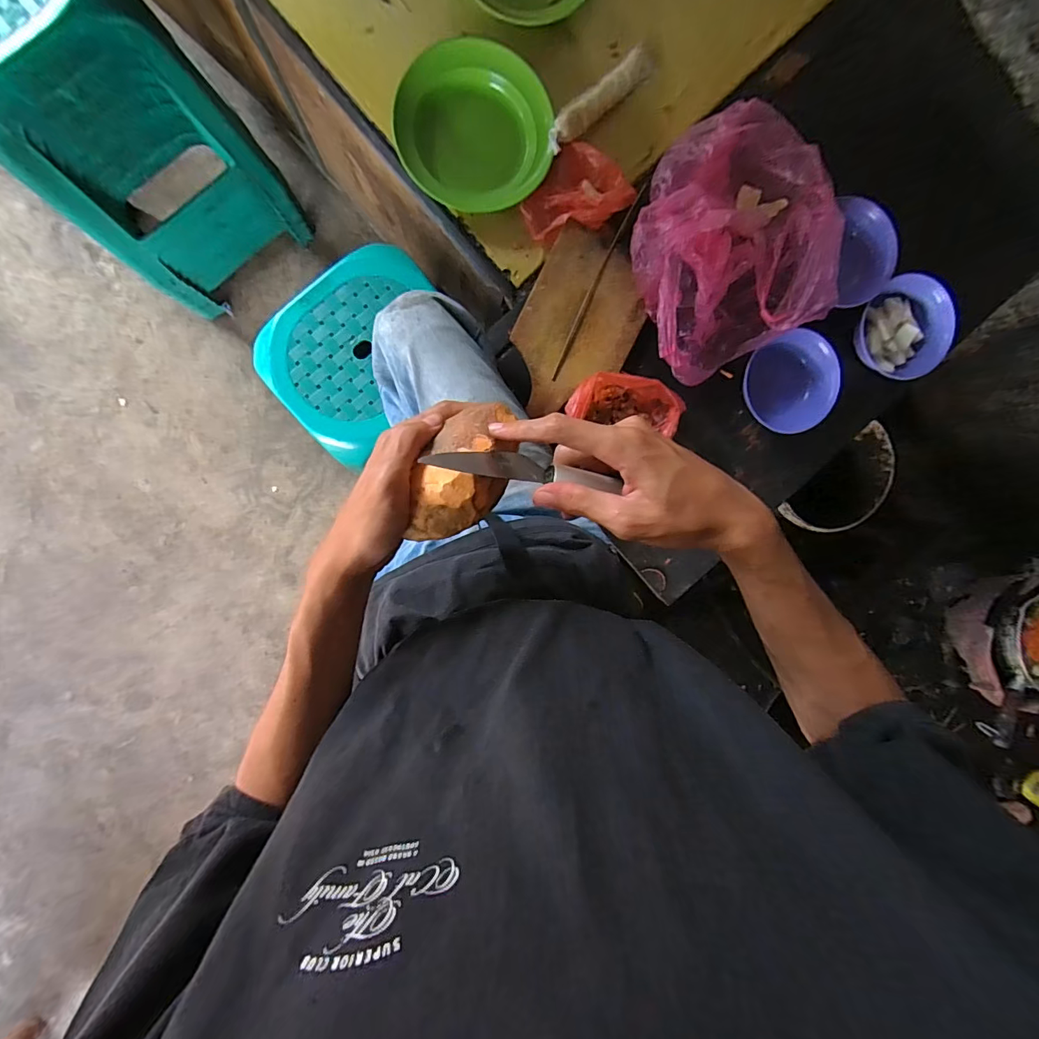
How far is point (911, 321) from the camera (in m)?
0.671
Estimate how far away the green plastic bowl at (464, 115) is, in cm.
63.2
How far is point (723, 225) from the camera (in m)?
0.591
